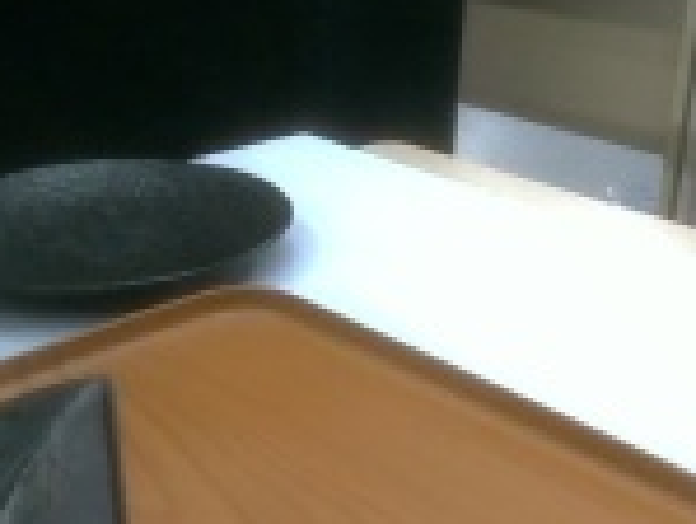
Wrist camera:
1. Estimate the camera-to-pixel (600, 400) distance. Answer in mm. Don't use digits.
four hundred thirty-four millimetres
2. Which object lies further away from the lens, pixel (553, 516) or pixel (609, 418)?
pixel (609, 418)
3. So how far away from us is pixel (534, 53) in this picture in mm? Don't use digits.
one thousand four hundred thirty-two millimetres
